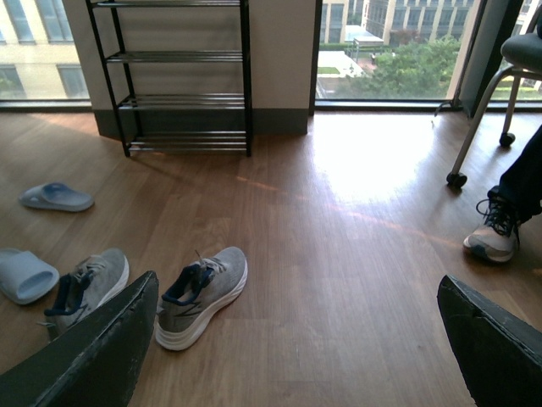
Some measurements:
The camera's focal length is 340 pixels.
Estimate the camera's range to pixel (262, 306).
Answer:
About 0.722 m
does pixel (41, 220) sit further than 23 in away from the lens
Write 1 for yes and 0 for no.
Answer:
1
